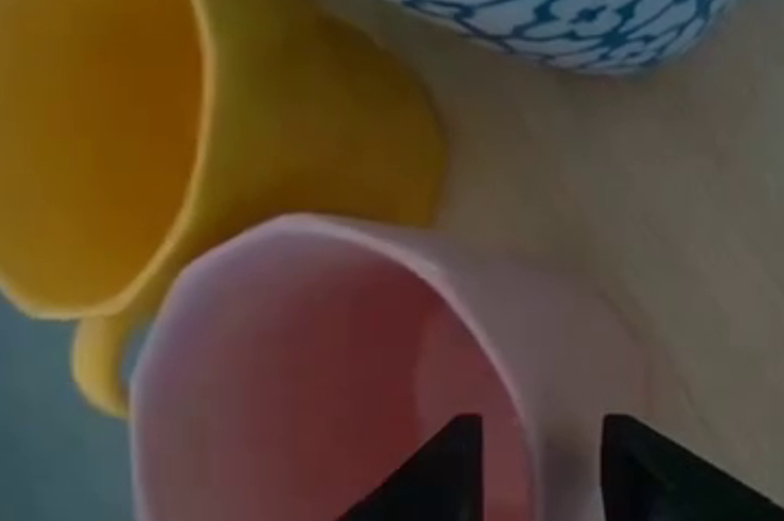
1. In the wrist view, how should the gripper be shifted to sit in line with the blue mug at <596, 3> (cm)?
In the wrist camera view, aligning the jaws with the blue mug at <596, 3> takes a move of 0.7 centimetres right and 6.6 centimetres up.
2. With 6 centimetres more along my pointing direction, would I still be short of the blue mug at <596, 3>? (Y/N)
N
